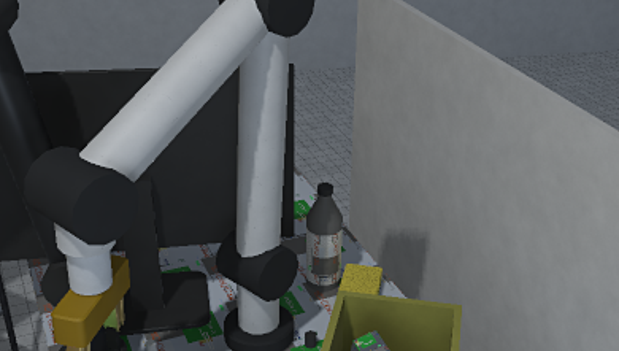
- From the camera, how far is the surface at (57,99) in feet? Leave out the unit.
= 4.3
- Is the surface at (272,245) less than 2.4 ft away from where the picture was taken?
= No.
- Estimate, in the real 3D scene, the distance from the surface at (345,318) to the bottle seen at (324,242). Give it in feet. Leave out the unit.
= 0.8
